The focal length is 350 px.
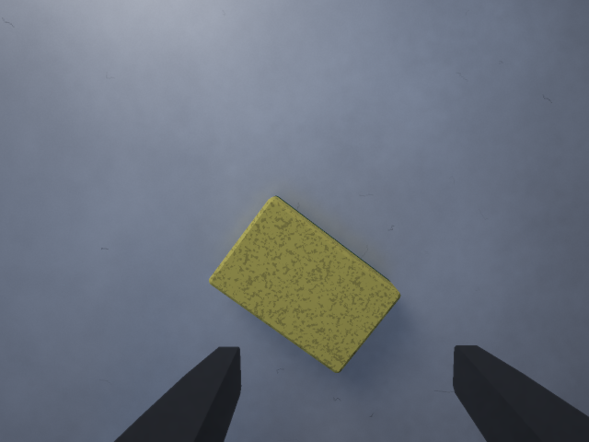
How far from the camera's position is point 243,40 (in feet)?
0.709

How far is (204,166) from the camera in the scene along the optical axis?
226 mm

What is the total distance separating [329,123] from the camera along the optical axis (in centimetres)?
22.0

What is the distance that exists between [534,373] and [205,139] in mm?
271

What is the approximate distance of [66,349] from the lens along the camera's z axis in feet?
0.797

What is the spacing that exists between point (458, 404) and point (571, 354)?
0.279ft

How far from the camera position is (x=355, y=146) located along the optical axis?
22.2 centimetres

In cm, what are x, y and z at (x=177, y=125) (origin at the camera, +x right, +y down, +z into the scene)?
(-7.3, -5.9, 22.3)

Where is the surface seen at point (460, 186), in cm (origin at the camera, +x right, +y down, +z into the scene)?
(10.7, -2.3, 22.2)

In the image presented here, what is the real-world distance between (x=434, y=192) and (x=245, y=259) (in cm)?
12.7

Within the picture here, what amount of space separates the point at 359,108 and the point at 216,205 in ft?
0.358

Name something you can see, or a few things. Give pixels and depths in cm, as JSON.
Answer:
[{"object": "sponge", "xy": [305, 284], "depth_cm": 20.4}]

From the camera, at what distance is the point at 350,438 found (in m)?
0.245

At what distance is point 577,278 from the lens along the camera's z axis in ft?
0.746

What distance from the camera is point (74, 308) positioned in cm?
23.9
